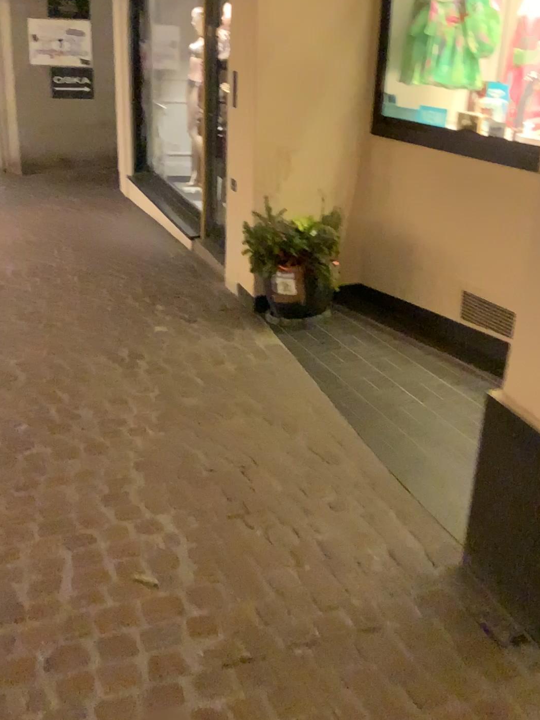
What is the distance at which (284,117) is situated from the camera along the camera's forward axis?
453cm

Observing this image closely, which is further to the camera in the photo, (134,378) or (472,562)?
(134,378)

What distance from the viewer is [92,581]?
2.28 m

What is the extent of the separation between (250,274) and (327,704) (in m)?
3.12

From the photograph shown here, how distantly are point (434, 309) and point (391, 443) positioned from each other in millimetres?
1480

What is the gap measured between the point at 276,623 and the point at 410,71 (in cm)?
321

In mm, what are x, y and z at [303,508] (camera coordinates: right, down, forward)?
(111, 485, 2661)

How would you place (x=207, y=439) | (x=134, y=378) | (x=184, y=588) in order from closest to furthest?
(x=184, y=588) < (x=207, y=439) < (x=134, y=378)

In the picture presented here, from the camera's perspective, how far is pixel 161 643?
203cm

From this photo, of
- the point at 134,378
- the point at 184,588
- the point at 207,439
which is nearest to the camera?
the point at 184,588

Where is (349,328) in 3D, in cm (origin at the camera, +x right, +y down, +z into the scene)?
(44, -18, 451)

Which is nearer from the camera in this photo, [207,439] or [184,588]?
[184,588]

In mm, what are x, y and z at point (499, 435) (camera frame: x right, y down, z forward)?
(591, 195, 2082)

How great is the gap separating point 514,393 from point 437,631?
0.63 metres

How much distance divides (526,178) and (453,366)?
932 mm

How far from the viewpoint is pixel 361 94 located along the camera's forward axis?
15.1 ft

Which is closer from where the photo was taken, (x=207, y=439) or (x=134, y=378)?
(x=207, y=439)

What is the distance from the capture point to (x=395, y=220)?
15.2 feet

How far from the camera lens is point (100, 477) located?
2879 mm

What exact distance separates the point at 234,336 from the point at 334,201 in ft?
3.53

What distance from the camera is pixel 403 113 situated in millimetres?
4449

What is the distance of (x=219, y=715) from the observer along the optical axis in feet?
5.88

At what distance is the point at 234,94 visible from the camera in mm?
4500
